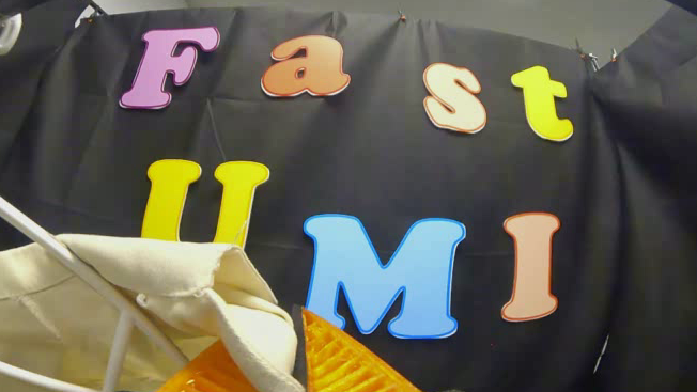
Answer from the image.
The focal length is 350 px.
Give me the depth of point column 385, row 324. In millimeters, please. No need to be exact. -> 704
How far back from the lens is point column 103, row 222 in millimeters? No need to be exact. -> 726
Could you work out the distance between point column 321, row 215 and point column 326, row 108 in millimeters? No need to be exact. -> 305
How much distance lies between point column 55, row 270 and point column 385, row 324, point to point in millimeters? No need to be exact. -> 680
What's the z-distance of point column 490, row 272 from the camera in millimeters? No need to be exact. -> 740
